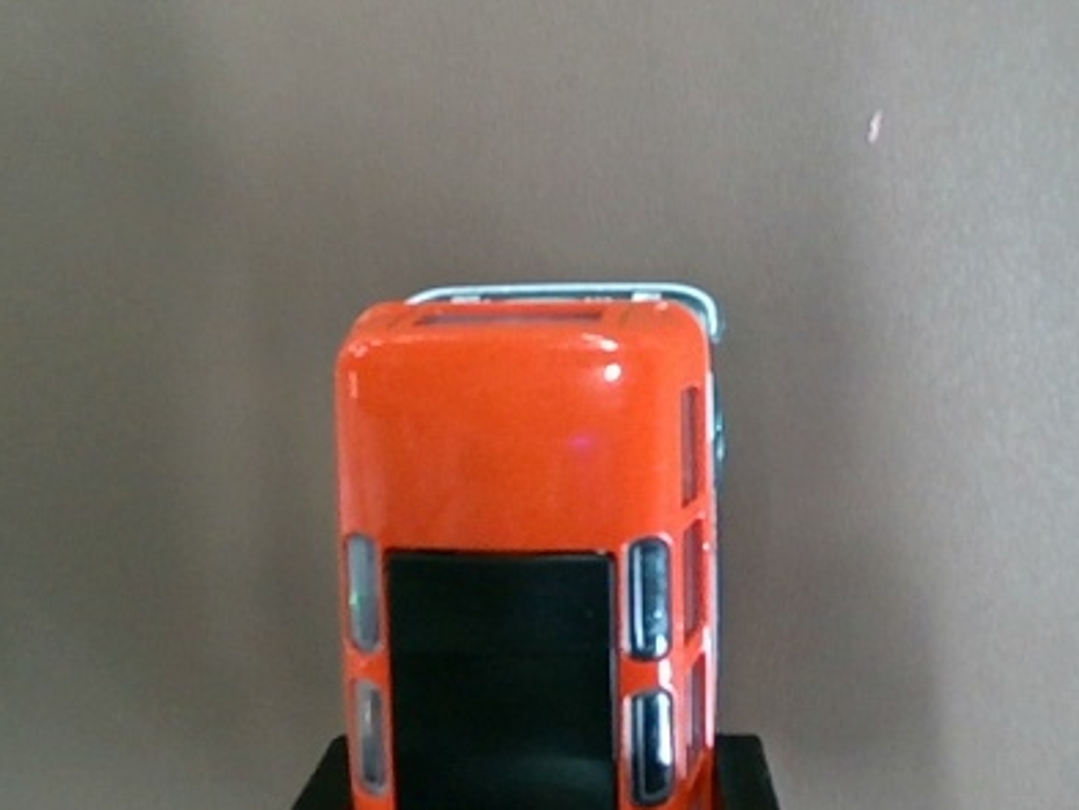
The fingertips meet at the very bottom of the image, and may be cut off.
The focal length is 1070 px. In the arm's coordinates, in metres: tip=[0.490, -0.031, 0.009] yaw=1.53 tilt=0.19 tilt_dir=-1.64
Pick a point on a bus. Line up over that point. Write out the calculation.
Bus: pixel (531, 429)
Going straight down, the gripper lands at: (543, 790)
Gap right in the picture ~ 0.011 m
Gap up in the picture ~ 0.061 m
Picture right, in the arm's axes = (cos(yaw), sin(yaw)) = (cos(1.53), sin(1.53)) = (0.041, 0.999)
Picture up, in the arm's axes = (-sin(yaw), cos(yaw)) = (-0.999, 0.041)
Move = gap right * picture right + gap up * picture up = 0.011 * (0.041, 0.999) + 0.061 * (-0.999, 0.041) = (-0.060, 0.013) m
New position = tip + move = (0.490, -0.031) + (-0.060, 0.013) = (0.430, -0.018) m
Distance to move = sqrt((-0.060)**2 + 0.013**2) = 0.061 m
Lined up before the move (within 0.02 m)? 0.061 >= 0.02, so no
